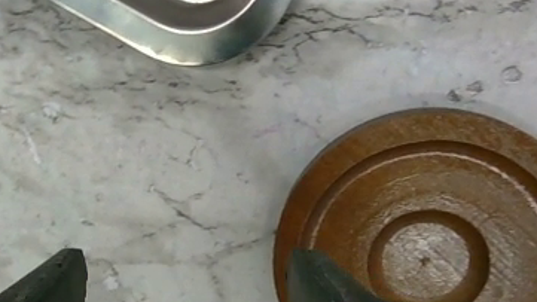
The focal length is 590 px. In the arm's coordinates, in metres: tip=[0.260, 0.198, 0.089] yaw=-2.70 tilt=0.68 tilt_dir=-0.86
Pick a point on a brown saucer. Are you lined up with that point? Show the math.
Brown saucer: at (458, 220)
Going straight down, the gripper lands at: (232, 191)
Error right in the image ≈ 0.080 m
Error up in the image ≈ -0.005 m
Image right, in the arm's axes = (cos(yaw), sin(yaw)) = (cos(-2.70), sin(-2.70)) = (-0.904, -0.427)
Image up, in the arm's axes = (-sin(yaw), cos(yaw)) = (0.427, -0.904)
Move = error right × image right + error up × image up = 0.080 × (-0.904, -0.427) + (-0.005) × (0.427, -0.904) = (-0.074, -0.030) m
New position = tip + move = (0.260, 0.198) + (-0.074, -0.030) = (0.186, 0.168) m
Length of the move = √((-0.074)² + (-0.030)²) = 0.080 m
Lined up (within 0.02 m)? 0.080 ≥ 0.02, so no
